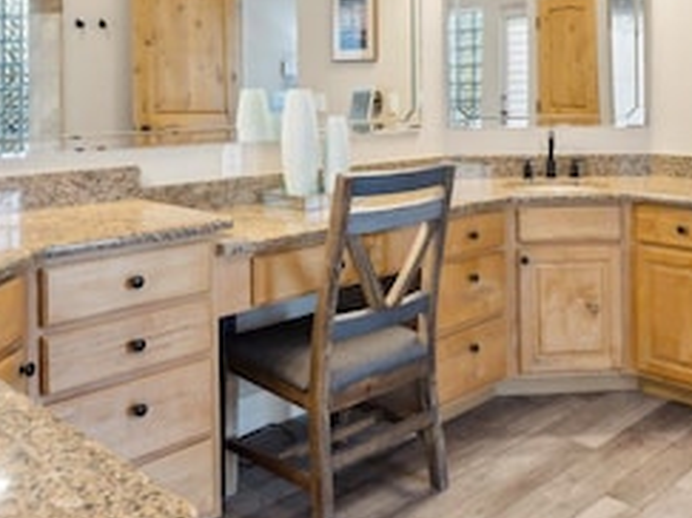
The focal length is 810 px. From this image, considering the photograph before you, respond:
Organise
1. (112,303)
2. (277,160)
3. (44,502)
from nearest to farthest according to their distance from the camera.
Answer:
1. (44,502)
2. (112,303)
3. (277,160)

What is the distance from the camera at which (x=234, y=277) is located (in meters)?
2.43

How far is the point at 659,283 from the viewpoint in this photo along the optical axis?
3.05 m

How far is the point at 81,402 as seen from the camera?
7.30 feet

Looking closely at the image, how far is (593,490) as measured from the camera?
257cm

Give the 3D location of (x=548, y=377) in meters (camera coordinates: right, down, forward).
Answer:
(0.83, 0.47, 3.30)

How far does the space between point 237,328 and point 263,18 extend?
43.4 inches

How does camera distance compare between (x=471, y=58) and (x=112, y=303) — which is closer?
(x=112, y=303)

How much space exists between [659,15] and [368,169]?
150 cm

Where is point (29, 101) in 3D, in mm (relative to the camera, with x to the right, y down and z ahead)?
(-890, -479, 2547)

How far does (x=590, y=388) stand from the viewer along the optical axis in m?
3.32

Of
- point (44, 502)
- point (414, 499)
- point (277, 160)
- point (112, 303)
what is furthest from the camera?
point (277, 160)

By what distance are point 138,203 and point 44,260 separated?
58 cm

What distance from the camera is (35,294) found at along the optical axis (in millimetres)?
2108

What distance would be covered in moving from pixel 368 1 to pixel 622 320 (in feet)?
5.38

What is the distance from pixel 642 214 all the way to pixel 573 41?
888 millimetres

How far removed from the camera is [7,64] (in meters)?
2.50

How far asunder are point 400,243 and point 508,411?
876 millimetres

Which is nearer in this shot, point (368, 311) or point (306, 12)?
point (368, 311)

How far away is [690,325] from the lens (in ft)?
9.74

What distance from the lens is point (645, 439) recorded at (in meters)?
2.87

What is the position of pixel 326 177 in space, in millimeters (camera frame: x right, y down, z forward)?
(-54, -299, 2952)

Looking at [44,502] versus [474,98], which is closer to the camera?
[44,502]
